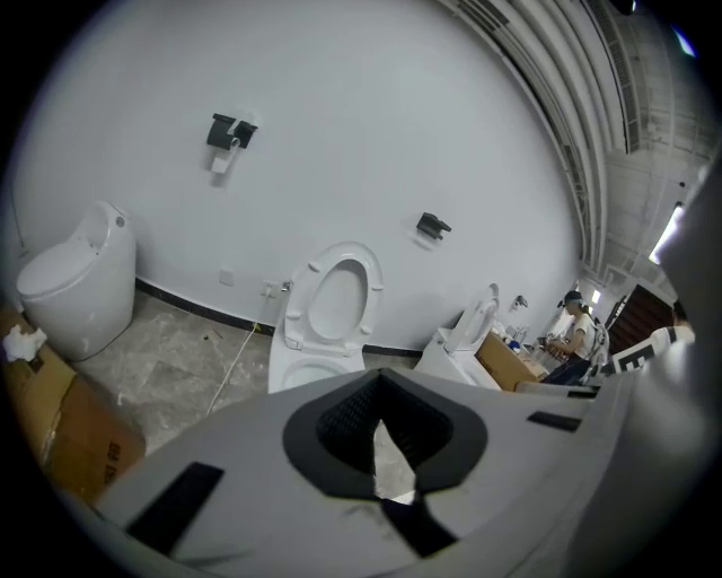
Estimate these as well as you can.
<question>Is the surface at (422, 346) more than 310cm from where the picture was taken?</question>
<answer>no</answer>
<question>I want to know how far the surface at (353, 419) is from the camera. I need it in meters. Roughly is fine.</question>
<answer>0.07</answer>
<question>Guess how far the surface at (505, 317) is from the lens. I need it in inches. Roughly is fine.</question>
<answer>70</answer>
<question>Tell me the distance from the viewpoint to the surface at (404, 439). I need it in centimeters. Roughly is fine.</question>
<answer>8</answer>
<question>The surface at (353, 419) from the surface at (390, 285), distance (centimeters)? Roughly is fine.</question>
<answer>101</answer>
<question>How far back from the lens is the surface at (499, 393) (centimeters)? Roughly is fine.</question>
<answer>6</answer>
